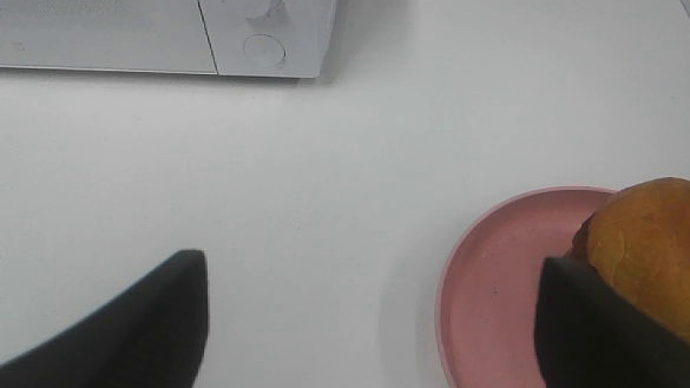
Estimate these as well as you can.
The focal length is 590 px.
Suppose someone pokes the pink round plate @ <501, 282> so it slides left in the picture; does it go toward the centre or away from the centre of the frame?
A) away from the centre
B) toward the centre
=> B) toward the centre
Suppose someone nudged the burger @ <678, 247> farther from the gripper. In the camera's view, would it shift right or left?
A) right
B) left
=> A) right
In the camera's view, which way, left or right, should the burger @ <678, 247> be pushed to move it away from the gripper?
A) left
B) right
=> B) right
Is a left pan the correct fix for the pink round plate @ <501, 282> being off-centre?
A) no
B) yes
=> A) no
